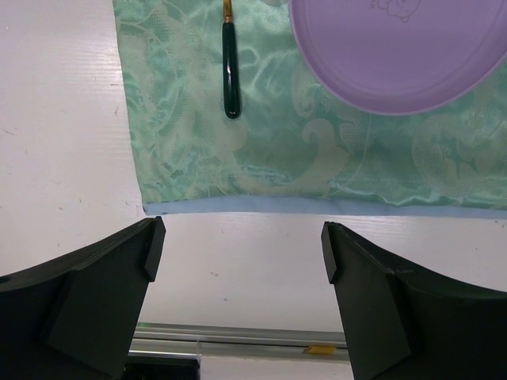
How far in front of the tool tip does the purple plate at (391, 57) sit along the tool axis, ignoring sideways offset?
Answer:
19.4 centimetres along the approach axis.
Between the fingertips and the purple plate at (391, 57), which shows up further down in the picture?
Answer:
The fingertips are further down in the picture.
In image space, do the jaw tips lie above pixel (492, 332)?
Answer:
Yes.
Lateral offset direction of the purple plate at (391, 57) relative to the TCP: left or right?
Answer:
Right, as far as I can tell.
